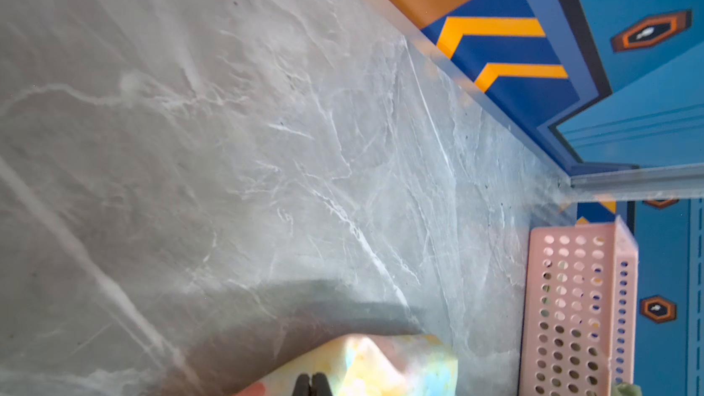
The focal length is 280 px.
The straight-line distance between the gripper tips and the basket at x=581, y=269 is 40cm.
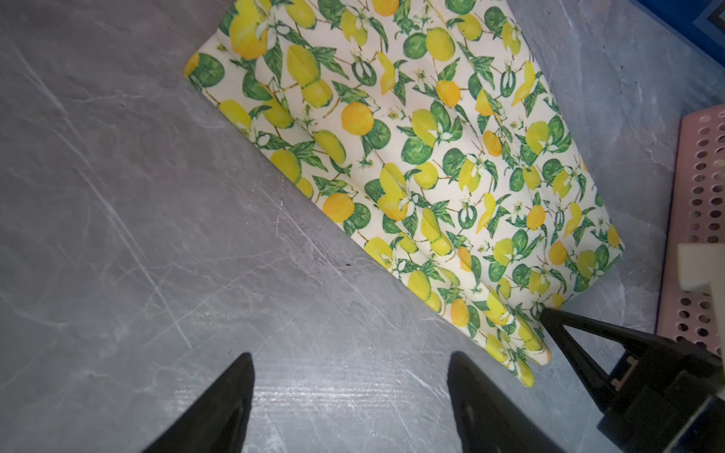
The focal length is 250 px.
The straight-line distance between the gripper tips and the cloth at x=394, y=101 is 17cm.
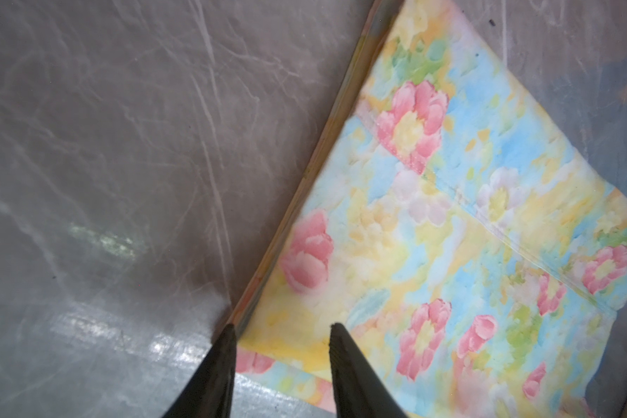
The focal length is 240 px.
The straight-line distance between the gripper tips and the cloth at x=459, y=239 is 12cm.
